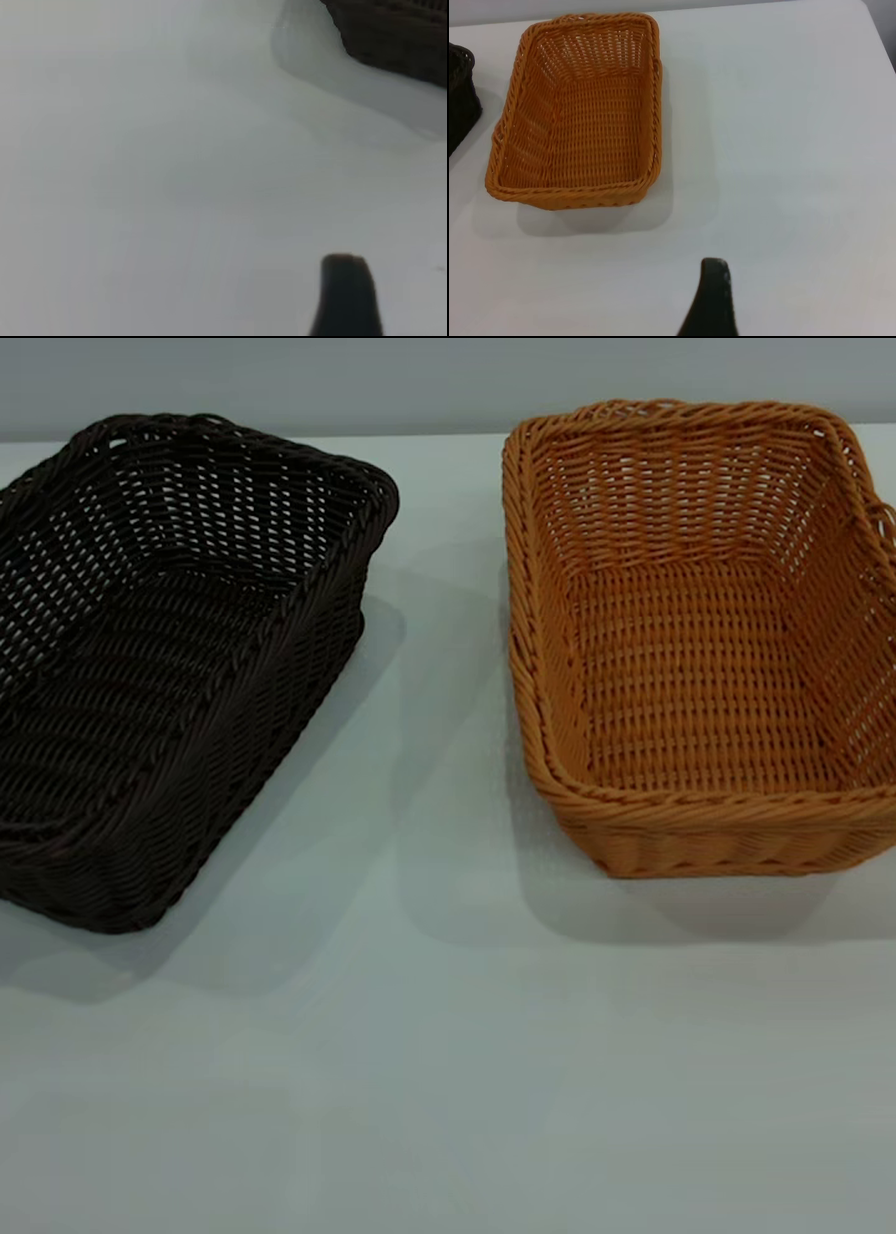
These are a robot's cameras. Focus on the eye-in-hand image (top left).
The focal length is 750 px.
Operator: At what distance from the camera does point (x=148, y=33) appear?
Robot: 56.2 centimetres
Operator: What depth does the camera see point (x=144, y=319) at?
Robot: 47.8 centimetres
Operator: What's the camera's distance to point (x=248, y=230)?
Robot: 49.8 centimetres
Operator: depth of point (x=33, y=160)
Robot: 52.4 centimetres
